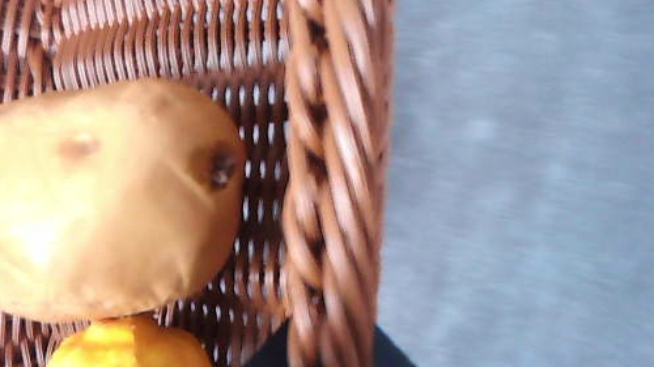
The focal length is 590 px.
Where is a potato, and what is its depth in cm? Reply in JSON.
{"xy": [80, 204], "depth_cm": 13.2}
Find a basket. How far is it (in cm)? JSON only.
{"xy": [254, 0], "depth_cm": 18.2}
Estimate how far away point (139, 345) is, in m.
0.156
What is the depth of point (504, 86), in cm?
27.4
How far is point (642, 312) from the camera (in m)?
0.233
